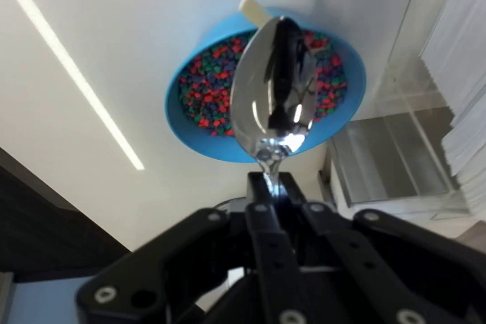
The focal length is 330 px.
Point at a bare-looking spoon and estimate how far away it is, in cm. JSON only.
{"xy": [273, 105], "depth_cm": 14.9}
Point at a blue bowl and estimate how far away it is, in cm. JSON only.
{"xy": [221, 147], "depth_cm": 35.5}
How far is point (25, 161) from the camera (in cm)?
46.5
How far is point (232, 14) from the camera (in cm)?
28.9
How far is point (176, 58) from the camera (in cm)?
32.7
